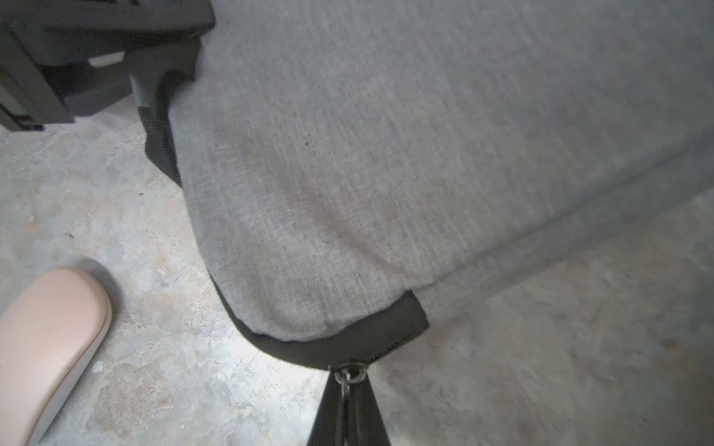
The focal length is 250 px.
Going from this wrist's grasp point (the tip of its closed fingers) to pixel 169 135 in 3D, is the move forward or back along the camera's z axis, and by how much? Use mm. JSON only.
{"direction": "forward", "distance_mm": 20}

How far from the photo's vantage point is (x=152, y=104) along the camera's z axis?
11.3cm

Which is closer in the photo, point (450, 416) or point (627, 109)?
point (627, 109)

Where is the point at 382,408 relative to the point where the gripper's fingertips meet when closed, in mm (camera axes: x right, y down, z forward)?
(14, 29, 23)

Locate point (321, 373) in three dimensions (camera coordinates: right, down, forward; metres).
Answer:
(-0.014, 0.068, 0.126)

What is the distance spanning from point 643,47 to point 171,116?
0.626 ft

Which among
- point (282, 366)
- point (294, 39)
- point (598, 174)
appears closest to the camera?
point (598, 174)

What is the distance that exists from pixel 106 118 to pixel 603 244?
11.69 inches

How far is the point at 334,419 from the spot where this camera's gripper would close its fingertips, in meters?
0.028

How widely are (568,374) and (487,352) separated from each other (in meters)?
0.032

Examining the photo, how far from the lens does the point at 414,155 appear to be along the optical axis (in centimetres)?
9.5

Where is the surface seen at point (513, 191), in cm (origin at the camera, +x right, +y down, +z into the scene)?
(5.8, -1.2, 8.9)

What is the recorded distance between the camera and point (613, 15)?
99 mm

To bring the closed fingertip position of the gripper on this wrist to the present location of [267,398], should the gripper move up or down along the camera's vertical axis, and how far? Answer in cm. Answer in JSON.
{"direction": "down", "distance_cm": 3.2}

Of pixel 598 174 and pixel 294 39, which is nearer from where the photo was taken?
pixel 598 174

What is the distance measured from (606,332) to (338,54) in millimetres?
155

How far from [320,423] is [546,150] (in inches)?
4.35

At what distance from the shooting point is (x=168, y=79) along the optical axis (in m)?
0.116

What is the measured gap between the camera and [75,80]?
122mm

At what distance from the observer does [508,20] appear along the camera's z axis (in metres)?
0.099

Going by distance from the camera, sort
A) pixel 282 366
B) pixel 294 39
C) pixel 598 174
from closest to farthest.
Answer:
1. pixel 598 174
2. pixel 294 39
3. pixel 282 366

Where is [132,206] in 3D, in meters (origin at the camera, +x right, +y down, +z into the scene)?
(-0.141, -0.014, 0.162)

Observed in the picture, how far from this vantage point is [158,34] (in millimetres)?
120

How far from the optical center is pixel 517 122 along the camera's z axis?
0.092 m

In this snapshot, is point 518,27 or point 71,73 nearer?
point 518,27

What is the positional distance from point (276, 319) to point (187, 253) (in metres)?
0.091

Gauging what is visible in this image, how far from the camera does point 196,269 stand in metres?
0.147
